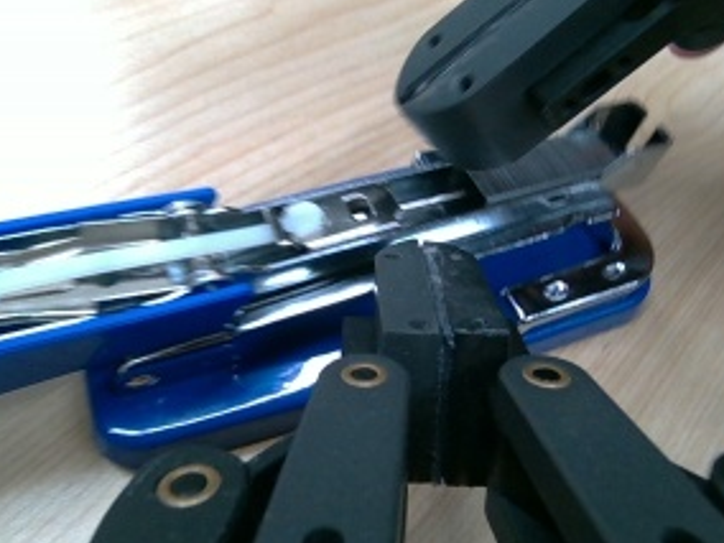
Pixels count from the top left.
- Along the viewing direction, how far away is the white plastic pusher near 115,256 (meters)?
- 0.093 meters
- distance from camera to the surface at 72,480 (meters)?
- 0.101 meters
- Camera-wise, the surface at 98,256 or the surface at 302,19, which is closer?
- the surface at 98,256
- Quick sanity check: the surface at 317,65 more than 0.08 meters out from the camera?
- yes
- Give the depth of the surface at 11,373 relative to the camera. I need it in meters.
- 0.087 meters
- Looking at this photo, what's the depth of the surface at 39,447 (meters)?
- 0.103 meters
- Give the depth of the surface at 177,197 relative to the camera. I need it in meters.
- 0.102 meters
